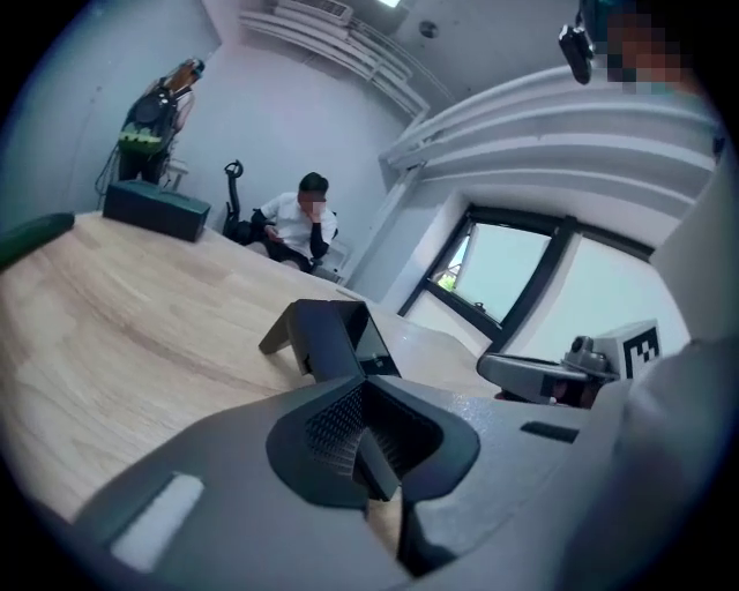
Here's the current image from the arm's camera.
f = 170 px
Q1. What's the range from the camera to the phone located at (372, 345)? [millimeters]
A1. Approx. 201 mm.

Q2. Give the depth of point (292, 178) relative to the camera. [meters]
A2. Approx. 1.823 m.

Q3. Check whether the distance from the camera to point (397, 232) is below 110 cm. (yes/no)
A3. No.

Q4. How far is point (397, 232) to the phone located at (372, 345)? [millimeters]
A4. Approx. 1860 mm.

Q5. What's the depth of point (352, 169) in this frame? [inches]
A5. Approx. 78.1 in.

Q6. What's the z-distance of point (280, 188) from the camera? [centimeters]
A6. Approx. 183.0 cm.

